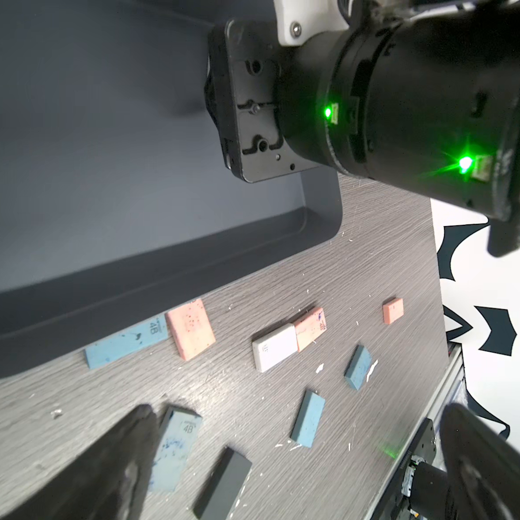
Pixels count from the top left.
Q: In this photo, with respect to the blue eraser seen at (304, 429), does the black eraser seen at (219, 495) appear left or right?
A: left
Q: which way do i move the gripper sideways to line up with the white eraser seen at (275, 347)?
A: left
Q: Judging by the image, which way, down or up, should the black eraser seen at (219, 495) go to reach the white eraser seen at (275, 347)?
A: up
